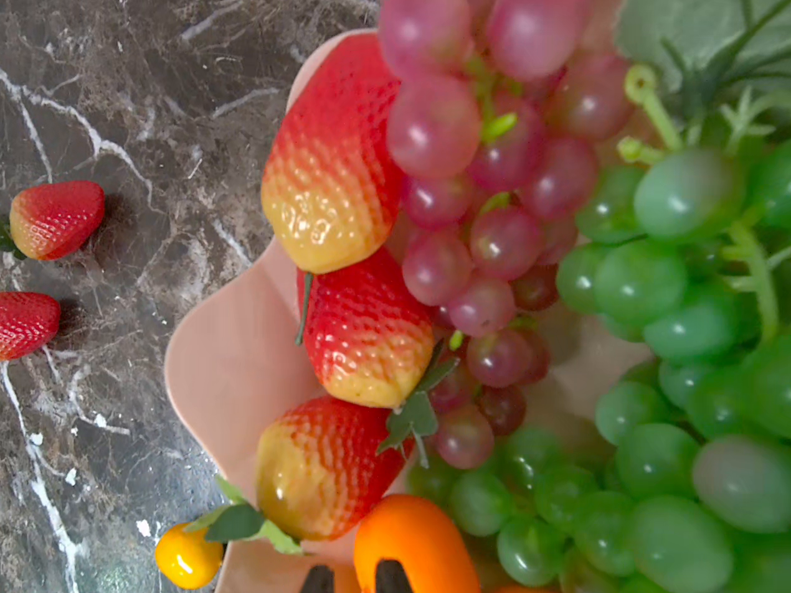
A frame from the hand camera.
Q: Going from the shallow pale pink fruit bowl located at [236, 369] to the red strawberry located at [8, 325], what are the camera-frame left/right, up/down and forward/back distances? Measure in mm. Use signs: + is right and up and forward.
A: [-159, 19, 97]
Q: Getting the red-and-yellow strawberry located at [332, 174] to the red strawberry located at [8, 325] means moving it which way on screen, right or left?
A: left
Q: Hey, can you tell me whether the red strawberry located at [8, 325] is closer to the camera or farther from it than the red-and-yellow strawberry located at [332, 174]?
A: farther
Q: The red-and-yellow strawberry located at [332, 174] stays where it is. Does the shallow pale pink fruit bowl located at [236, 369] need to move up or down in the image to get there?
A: up
